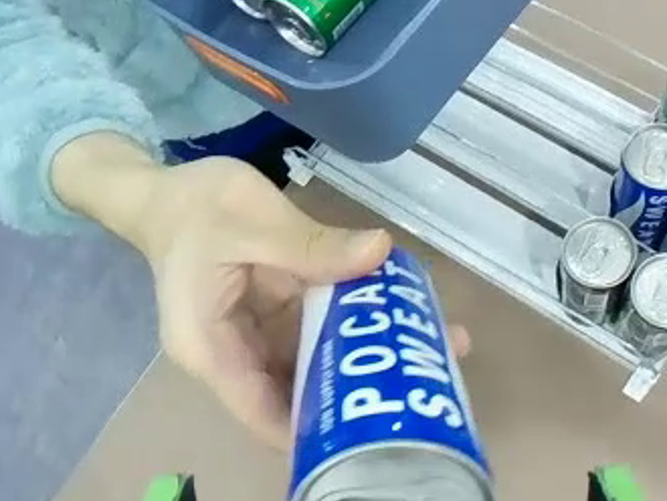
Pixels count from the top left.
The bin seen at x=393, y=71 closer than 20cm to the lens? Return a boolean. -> false
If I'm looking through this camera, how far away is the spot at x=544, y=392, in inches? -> about 22.4in
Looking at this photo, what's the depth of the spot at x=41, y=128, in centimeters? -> about 34.7cm
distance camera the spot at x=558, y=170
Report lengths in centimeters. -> about 62.3cm
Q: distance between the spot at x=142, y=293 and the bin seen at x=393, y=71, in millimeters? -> about 1451mm
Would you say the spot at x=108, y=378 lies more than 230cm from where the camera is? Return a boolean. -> false
